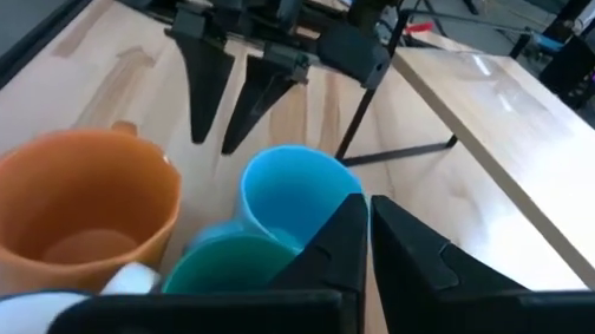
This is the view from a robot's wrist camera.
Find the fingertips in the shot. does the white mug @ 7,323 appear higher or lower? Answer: In the shot, the white mug @ 7,323 appears lower than the fingertips.
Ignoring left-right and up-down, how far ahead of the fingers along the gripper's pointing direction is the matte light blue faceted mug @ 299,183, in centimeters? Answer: Looks like 15.5 cm.
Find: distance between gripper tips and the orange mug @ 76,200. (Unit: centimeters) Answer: About 21.5 cm from the orange mug @ 76,200.
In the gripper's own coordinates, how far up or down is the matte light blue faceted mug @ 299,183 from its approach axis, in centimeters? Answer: It's 6.8 cm down in the gripper's frame.
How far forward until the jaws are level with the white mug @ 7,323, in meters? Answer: 0.012 m ahead.
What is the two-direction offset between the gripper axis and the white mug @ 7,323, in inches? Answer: Move 5.2 in to the left and 2.2 in down.
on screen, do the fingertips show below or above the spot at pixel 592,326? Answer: In the camera image, the fingertips are above the spot at pixel 592,326.
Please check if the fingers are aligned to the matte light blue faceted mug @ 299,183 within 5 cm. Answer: no
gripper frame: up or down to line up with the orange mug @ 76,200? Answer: Shift down.
